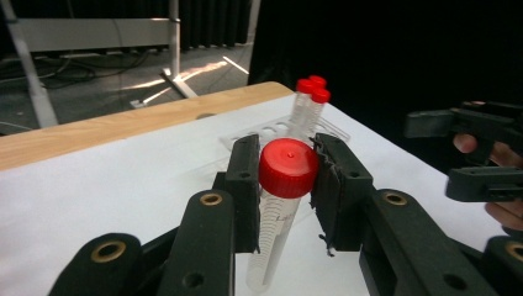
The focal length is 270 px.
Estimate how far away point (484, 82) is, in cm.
73.9
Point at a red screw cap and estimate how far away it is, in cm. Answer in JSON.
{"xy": [284, 185], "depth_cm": 8.3}
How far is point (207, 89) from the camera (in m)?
1.809
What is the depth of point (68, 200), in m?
0.283
